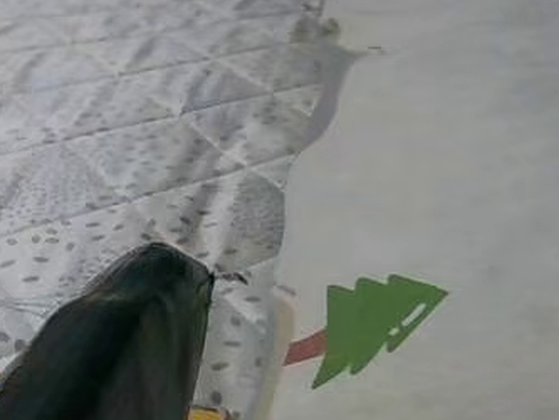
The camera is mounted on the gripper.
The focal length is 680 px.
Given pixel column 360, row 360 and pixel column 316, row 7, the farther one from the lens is pixel column 316, row 7.
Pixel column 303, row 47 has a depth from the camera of 74.3 cm.
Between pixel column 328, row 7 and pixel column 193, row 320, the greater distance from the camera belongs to pixel column 328, row 7.
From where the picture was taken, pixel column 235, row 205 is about 48.4 cm away.
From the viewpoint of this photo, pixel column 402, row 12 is 42.8 cm away.
